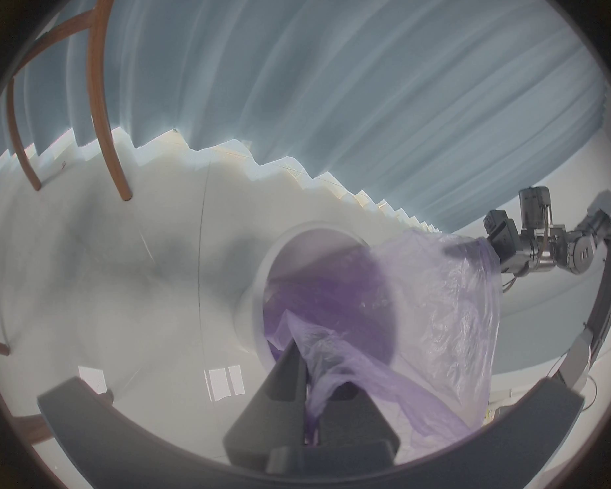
[request] Depth to pixel [274, 253], please. Use m.
[reply] The camera is 0.164 m from pixel [274, 253].
[request] Distance of pixel [239, 222] from the lens? Use m.
[reply] Its depth is about 0.415 m.
[request] whats closer to the camera pixel [345, 232] or pixel [227, 111]
[reply] Pixel [345, 232], it seems.
[request] Would pixel [278, 199] be farther from the viewpoint than pixel [451, 215]?
[reply] no
[request] What's the depth of pixel [214, 341] in this frame? Use m.
[reply] It's about 0.280 m away.
[request] What is the distance between pixel [227, 111] and pixel [274, 253], measured point to point? Use m.
[reply] About 0.426 m apart.
